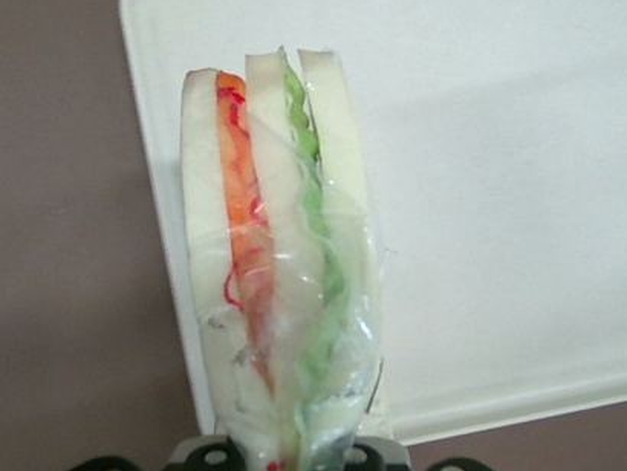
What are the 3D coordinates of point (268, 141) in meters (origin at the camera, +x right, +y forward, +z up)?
(-0.010, 0.135, 0.021)

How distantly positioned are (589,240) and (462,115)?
98mm

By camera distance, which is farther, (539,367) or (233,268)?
(539,367)

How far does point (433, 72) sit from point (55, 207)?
203 millimetres

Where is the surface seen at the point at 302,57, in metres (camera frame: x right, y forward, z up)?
(-0.003, 0.147, 0.044)

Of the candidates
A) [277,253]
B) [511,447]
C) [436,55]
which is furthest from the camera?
[511,447]

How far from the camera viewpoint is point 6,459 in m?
0.32

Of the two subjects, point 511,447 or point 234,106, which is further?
point 511,447

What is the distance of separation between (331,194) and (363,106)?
181 mm

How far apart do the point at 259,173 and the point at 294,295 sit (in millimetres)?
29

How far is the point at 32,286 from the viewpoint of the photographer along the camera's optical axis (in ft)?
1.01

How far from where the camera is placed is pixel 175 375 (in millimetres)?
314

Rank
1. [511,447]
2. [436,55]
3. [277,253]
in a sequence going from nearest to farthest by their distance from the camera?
1. [277,253]
2. [436,55]
3. [511,447]

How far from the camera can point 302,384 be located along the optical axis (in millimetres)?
120

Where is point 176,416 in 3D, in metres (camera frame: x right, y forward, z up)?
(-0.071, 0.316, -0.095)

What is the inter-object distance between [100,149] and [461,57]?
18.9cm

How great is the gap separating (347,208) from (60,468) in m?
0.27

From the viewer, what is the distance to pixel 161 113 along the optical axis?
0.30m

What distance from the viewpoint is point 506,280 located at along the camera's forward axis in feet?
1.03

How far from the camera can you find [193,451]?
0.400 feet

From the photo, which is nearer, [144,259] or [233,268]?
[233,268]

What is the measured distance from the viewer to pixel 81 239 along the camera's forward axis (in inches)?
12.04

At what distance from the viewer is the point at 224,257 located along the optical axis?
0.419 feet
